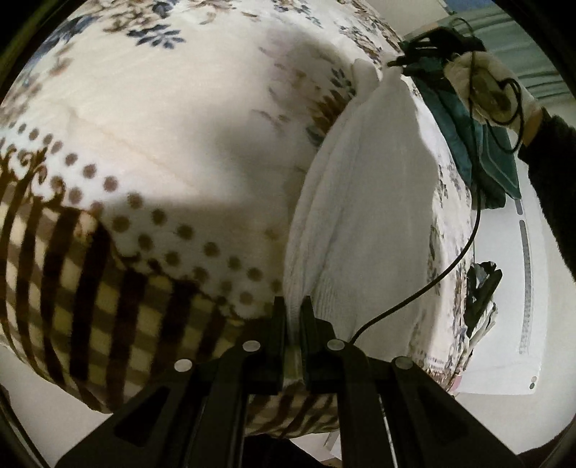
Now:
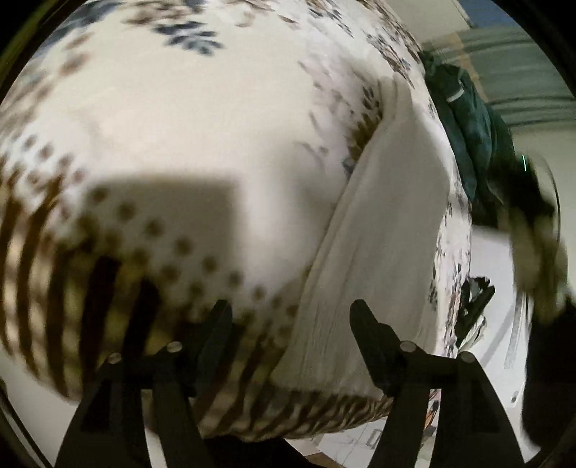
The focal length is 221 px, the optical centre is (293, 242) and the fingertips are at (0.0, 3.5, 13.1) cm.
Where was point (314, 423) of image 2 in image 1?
[302, 417]
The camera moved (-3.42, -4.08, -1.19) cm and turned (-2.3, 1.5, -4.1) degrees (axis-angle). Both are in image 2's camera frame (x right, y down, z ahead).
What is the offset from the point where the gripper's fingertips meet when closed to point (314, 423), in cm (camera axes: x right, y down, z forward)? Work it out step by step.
In image 1: (302, 417)
Lens distortion: too large to triangulate
Depth ≈ 20.2 cm
Right of the camera ≈ 2.6 cm
Down from the camera ≈ 22.1 cm
Offset = (right, down, depth) - fingertips = (2.6, 22.1, 20.2) - (0.0, 3.5, 13.1) = (2.6, 18.6, 7.1) cm
Between the fingers? no
